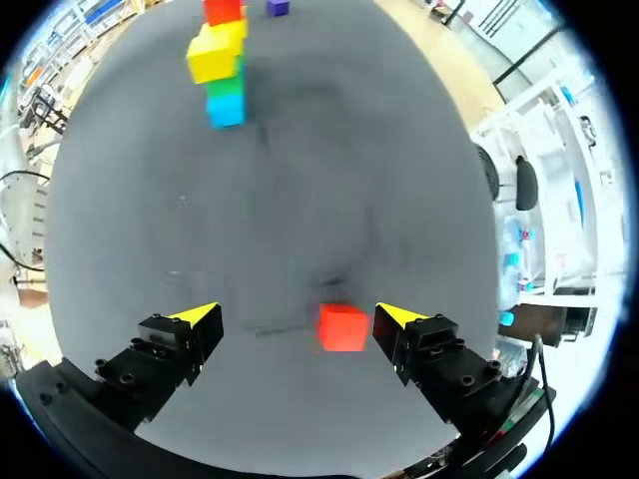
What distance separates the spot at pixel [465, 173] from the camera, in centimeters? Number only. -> 20.7
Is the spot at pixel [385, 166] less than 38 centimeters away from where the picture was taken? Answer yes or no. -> Yes
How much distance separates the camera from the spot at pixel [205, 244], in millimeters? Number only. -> 163
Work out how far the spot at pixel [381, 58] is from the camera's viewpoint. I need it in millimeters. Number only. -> 216
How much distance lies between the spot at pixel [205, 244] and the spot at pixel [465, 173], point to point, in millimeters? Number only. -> 307
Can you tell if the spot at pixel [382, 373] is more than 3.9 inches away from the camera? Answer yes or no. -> Yes
